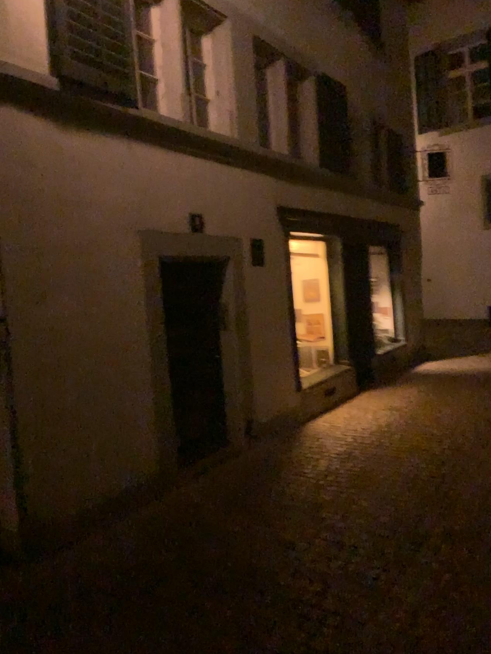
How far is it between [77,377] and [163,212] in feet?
5.28

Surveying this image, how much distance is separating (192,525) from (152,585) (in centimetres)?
83

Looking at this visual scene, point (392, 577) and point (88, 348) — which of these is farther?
point (88, 348)

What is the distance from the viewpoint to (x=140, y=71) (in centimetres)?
469

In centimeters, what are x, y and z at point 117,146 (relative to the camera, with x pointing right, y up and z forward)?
(-94, 133, 449)

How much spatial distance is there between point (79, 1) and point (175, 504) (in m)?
3.56

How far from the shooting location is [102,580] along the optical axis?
136 inches

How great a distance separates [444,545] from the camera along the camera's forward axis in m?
3.70

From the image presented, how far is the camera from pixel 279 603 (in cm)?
314

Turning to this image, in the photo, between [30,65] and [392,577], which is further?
[30,65]

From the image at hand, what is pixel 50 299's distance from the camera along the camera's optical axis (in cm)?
390

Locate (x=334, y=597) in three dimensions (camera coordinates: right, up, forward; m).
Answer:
(0.46, -1.39, 3.19)

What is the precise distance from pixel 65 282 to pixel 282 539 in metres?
2.16

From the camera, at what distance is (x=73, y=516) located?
4024 millimetres

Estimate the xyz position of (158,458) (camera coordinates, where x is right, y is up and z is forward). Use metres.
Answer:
(-0.69, -1.04, 4.90)

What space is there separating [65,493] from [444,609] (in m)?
2.35

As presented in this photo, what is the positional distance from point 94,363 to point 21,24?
7.17 feet

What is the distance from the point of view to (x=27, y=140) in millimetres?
3738

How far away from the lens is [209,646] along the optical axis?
2.78 metres

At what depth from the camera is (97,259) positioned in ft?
14.1
